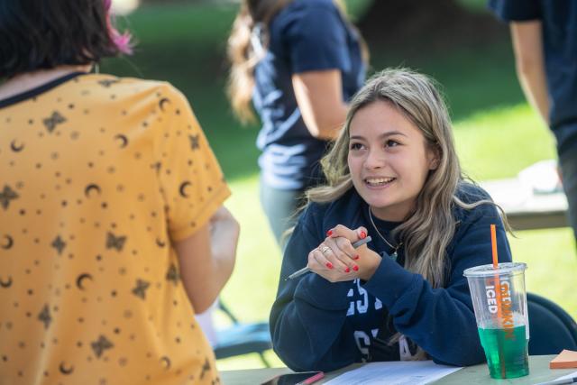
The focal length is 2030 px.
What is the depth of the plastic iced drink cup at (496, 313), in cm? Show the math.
Edges: (491, 264), (504, 379)
Physical span ~ 25.0 cm
Span in the image = sqrt((504 - 491)**2 + (379 - 264)**2) = 116 px
Distance from the camera = focal length * physical span / span in the image = 2030 * 25.0 / 116 = 437.5 cm
